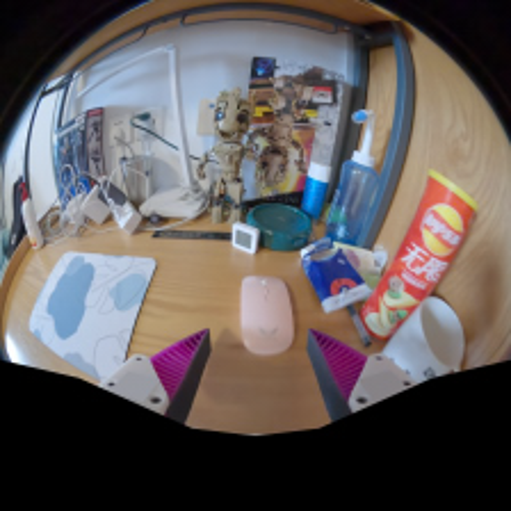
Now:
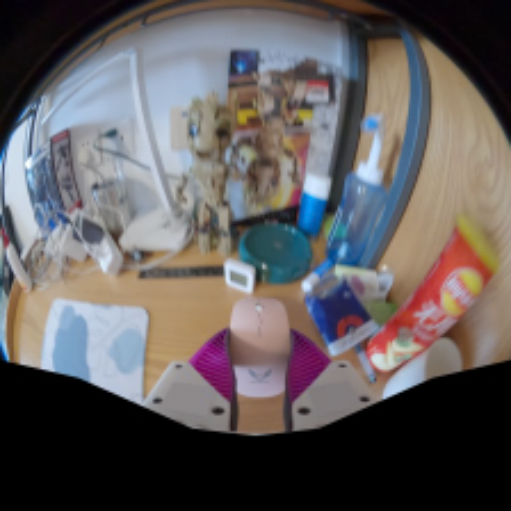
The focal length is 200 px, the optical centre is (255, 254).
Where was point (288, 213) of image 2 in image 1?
[293, 198]
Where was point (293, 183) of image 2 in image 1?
[298, 171]
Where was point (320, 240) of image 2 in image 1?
[321, 224]
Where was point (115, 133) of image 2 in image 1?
[147, 117]
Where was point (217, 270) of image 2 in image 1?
[226, 235]
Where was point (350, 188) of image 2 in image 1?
[346, 171]
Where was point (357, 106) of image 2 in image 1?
[357, 109]
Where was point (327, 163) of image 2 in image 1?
[329, 155]
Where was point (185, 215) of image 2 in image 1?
[202, 192]
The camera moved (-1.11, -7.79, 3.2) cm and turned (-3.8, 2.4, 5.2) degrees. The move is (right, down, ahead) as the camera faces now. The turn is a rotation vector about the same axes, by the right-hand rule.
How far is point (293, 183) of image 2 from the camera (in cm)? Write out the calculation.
In image 1: (298, 171)
Lens distortion: too large to triangulate
Depth by eye ≈ 35.5 cm
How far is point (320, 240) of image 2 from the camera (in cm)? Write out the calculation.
In image 1: (321, 224)
Lens distortion: small
Corrected for the turn = (321, 224) rotated by (3.8, -2.4, -5.2) degrees = (309, 205)
Disparity in y = 205 − 240 = -35 px
Pixels from centre = 205 − 254 = -49 px
Depth = (focal length × move down − pixels from centre × move ahead) ÷ disparity = (200 × (-7.79) − (-49) × 3.2) ÷ (-35) = (-1558 − (-156.8)) ÷ (-35) = -1401.2 ÷ (-35) = 40.0 cm
